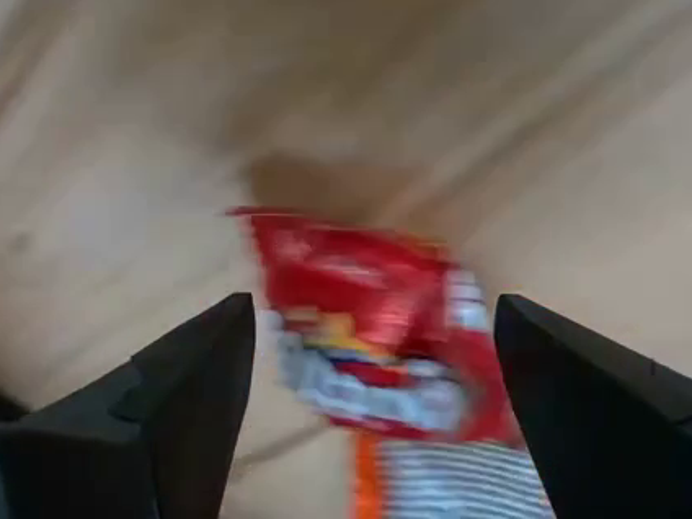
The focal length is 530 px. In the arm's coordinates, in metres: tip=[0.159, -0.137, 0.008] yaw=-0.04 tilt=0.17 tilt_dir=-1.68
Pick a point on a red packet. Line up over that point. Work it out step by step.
Red packet: at (369, 332)
Where the gripper would land: (381, 321)
Offset right in the image: about -0.003 m
Offset up in the image: about 0.005 m, ignoring height (the point only appears below the landing spot because of the viewpoint)
Image right, in the arm's axes = (cos(yaw), sin(yaw)) = (cos(-0.04), sin(-0.04)) = (0.999, -0.040)
Image up, in the arm's axes = (-sin(yaw), cos(yaw)) = (0.040, 0.999)
Move = offset right * image right + offset up * image up = -0.003 * (0.999, -0.040) + 0.005 * (0.040, 0.999) = (-0.003, 0.005) m
Target = tip + move = (0.159, -0.137) + (-0.003, 0.005) = (0.156, -0.132) m
Length of the move = sqrt((-0.003)^2 + 0.005^2) = 0.006 m
Already lined up (within 0.02 m)? 0.006 < 0.02, so yes
